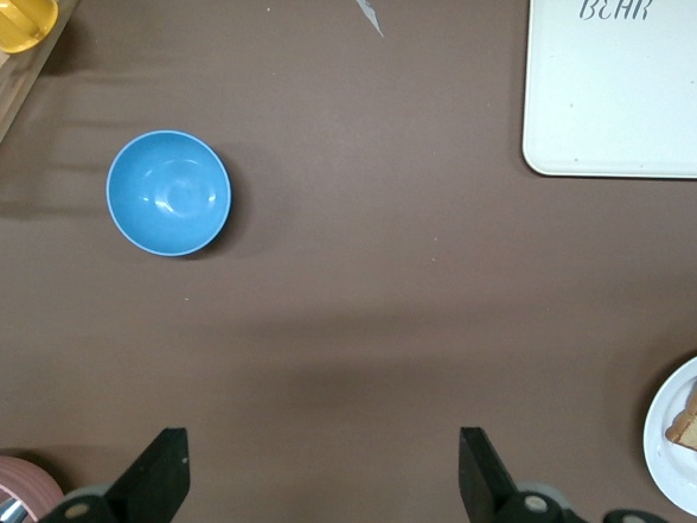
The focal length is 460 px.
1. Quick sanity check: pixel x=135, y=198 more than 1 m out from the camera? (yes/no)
No
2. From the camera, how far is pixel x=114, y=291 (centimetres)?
56.5
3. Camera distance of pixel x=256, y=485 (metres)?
0.593
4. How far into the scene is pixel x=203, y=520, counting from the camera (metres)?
0.600
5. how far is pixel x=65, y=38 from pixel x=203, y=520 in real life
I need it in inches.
24.3
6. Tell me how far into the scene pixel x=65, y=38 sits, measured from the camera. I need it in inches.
21.1
